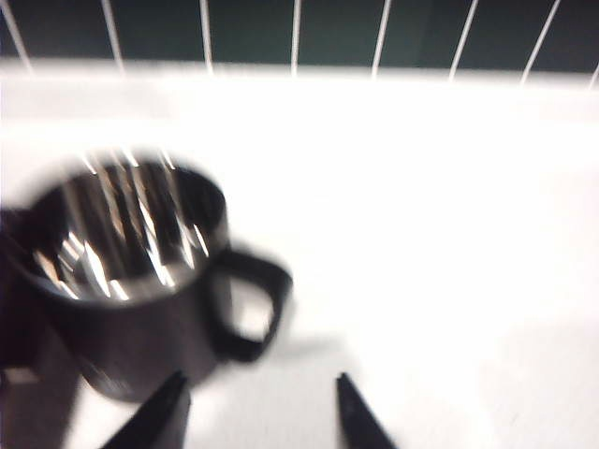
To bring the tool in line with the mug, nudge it left.
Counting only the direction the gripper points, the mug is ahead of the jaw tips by 5.3 centimetres.
